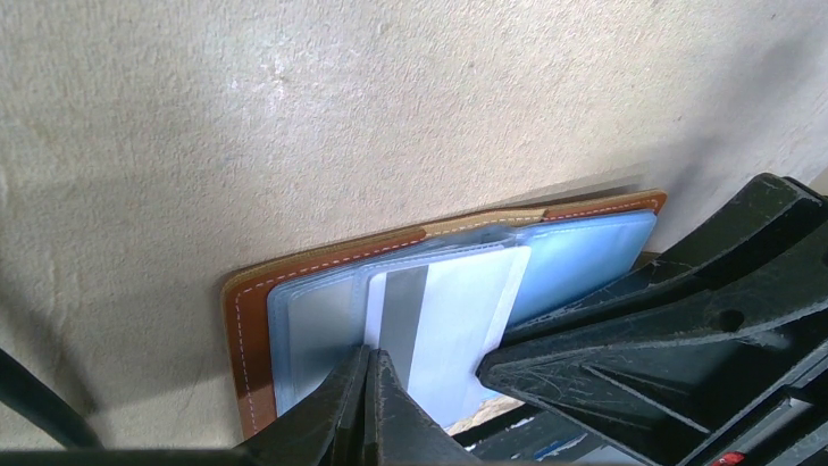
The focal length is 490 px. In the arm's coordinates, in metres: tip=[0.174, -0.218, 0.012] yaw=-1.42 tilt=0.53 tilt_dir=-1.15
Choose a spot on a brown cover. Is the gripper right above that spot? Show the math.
Brown cover: at (247, 286)
Spot straight below the gripper: (353, 335)
Error right in the picture: about -0.029 m
Error up in the picture: about 0.038 m
Picture right, in the arm's axes = (cos(yaw), sin(yaw)) = (cos(-1.42), sin(-1.42)) = (0.150, -0.989)
Picture up, in the arm's axes = (-sin(yaw), cos(yaw)) = (0.989, 0.150)
Move = error right * picture right + error up * picture up = -0.029 * (0.150, -0.989) + 0.038 * (0.989, 0.150) = (0.033, 0.034) m
Goal = tip + move = (0.174, -0.218) + (0.033, 0.034) = (0.207, -0.184) m
Distance to move = sqrt(0.033^2 + 0.034^2) = 0.047 m
Lined up (within 0.02 m)? 0.047 >= 0.02, so no
